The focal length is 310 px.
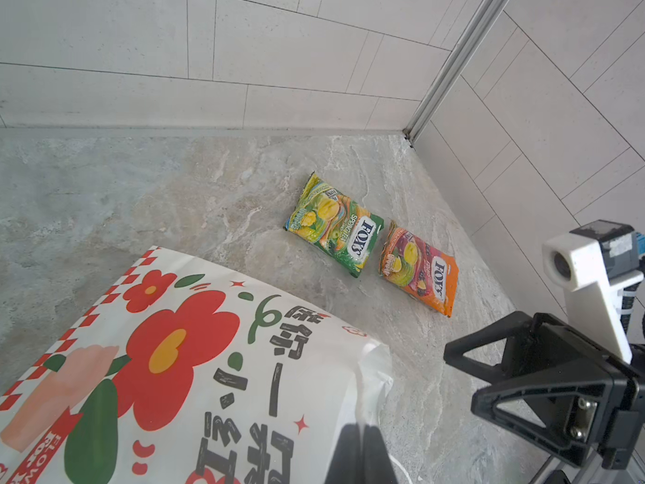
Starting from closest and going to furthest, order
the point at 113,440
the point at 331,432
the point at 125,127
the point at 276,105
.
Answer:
the point at 331,432, the point at 113,440, the point at 125,127, the point at 276,105

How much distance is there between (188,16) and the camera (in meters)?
0.468

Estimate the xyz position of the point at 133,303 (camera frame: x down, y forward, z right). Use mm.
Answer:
(41, 235, -131)

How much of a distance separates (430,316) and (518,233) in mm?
304

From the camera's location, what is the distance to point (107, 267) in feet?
1.369

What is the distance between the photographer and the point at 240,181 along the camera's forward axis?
0.554 metres

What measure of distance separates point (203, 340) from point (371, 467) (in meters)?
0.150

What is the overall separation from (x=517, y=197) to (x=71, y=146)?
2.595 feet

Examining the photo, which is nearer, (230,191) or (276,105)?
(230,191)

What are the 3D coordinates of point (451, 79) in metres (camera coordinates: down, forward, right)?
(-0.358, 0.725, 0.308)

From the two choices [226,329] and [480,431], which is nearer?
[226,329]

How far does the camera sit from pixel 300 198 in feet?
1.896

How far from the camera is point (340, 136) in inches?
28.07

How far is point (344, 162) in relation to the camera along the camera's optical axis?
2.202ft

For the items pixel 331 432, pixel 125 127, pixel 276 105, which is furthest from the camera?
pixel 276 105

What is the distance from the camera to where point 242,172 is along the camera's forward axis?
56.5 cm

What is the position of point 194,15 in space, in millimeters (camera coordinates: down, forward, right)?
(-291, 470, -173)

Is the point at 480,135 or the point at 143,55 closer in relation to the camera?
the point at 143,55

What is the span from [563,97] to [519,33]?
152mm

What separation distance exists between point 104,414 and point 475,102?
0.791 m

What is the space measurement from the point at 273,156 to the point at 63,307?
373mm

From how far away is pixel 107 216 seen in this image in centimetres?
45.0

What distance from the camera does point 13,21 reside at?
0.412 metres
